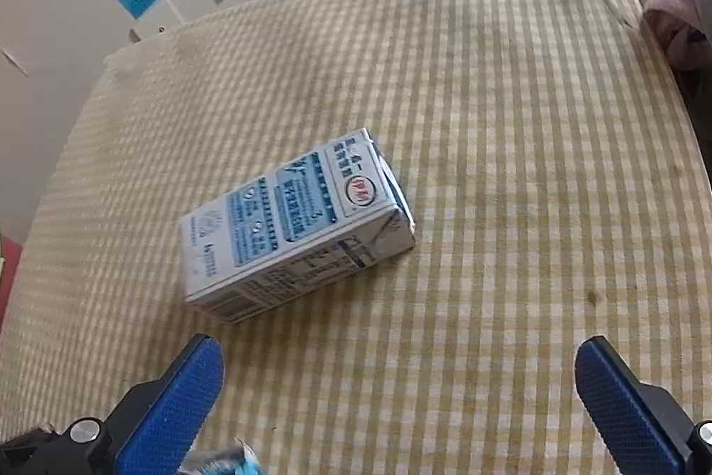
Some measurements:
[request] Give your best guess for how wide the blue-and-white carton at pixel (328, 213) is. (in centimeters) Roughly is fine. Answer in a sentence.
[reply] To grasp the blue-and-white carton at pixel (328, 213), the gripper must open about 6 cm.
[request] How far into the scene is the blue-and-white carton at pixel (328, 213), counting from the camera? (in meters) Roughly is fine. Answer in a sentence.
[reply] Measured from the camera, the blue-and-white carton at pixel (328, 213) is 0.19 m away.
